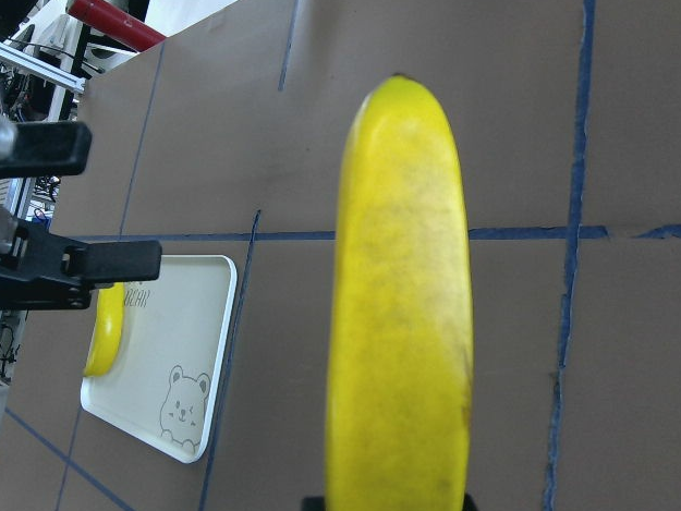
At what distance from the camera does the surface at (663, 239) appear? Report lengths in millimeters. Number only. 347
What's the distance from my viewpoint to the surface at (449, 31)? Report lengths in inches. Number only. 20.2
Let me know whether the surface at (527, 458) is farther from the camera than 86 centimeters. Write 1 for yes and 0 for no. 0
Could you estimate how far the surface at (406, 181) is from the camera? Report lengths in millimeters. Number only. 121
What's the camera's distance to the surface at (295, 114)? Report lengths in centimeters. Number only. 65.6
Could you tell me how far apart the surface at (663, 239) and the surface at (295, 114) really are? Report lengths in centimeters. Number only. 45.2
